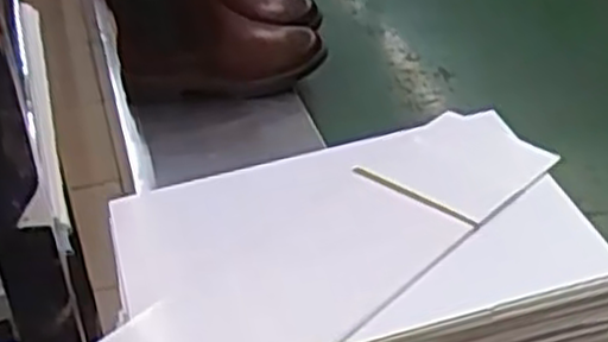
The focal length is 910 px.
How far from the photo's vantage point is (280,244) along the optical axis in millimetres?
597

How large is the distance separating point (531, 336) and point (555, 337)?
1.8 centimetres

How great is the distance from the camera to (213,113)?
1227mm

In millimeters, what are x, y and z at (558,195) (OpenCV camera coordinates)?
(167, 16, 598)

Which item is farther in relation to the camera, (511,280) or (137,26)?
(137,26)

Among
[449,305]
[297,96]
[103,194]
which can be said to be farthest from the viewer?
[103,194]

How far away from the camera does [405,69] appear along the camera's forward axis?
1.268 metres

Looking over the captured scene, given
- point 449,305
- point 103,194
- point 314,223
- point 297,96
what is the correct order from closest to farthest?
point 449,305
point 314,223
point 297,96
point 103,194

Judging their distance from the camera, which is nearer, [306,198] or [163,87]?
[306,198]

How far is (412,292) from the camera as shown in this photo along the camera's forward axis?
553mm

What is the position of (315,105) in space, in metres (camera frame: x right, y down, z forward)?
(0.015, -0.090, 1.243)

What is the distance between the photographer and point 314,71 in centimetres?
121.8

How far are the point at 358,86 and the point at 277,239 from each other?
0.665 m

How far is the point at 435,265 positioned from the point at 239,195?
0.498 ft

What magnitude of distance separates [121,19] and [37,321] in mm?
678

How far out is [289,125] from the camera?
1231mm

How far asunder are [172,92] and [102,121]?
1.717 m

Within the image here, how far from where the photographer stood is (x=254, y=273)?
1.917ft

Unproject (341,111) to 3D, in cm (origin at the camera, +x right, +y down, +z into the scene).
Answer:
(5.1, -8.2, 125.0)

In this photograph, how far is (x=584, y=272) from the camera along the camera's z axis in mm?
550

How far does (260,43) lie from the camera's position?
1.203 metres

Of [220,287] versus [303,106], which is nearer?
[220,287]

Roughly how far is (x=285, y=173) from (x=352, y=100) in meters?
0.598
